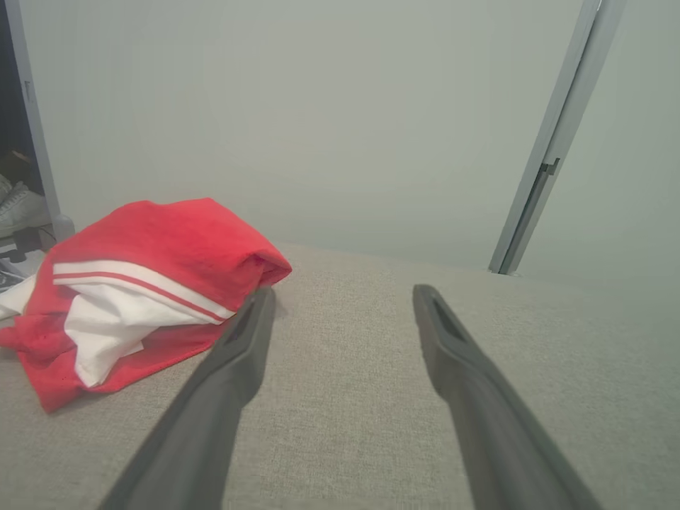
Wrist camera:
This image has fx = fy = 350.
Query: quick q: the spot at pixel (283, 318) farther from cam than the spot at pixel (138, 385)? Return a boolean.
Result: True
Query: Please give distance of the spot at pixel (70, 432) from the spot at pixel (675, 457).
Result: ~15.8 inches.
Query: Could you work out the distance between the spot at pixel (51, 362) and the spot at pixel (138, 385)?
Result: ~2.6 inches.
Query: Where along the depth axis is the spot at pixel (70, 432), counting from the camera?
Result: ~8.0 inches.
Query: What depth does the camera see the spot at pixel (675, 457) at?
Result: ~8.7 inches.
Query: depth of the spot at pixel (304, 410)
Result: ~9.0 inches.
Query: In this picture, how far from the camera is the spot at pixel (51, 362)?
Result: ~9.5 inches.
